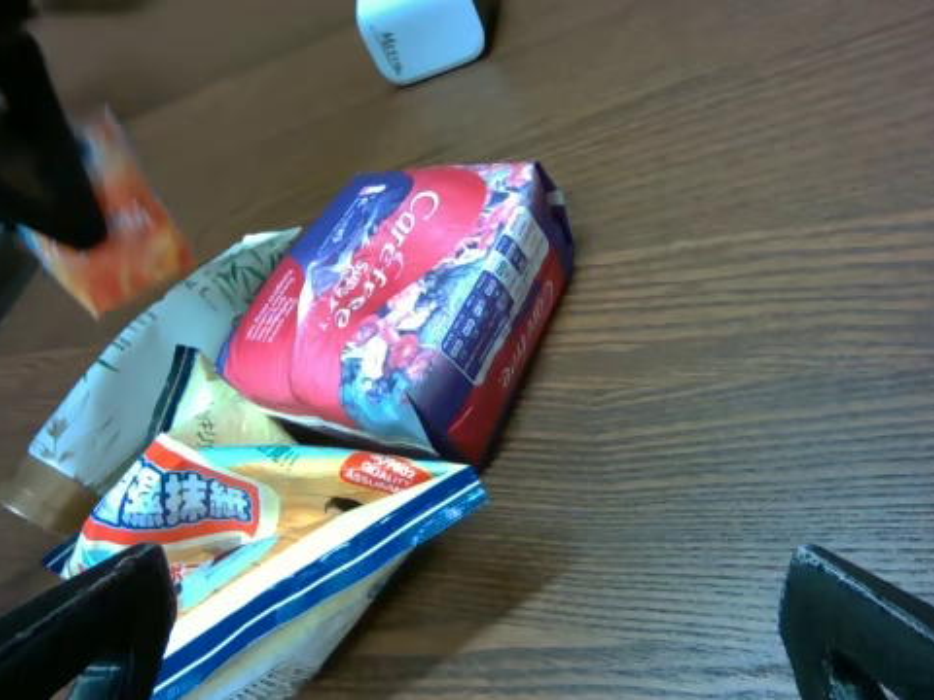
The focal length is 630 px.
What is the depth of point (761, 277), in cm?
24.6
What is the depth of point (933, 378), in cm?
19.7
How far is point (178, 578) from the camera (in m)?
0.206
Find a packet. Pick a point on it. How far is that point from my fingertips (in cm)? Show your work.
Where the fingertips would meet: at (471, 578), depth ≈ 9.5 cm
Packet: at (386, 337), depth ≈ 23.3 cm
Forward = object depth - fingertip depth = 23.3 - 9.5 = 13.8 cm
Right of the fingertips ≈ -3.2 cm
Down from the fingertips ≈ -3.8 cm
Total distance = sqrt(forward^2 + right^2 + down^2) = sqrt(13.8^2 + (-3.2)^2 + (-3.8)^2) = 14.7 cm
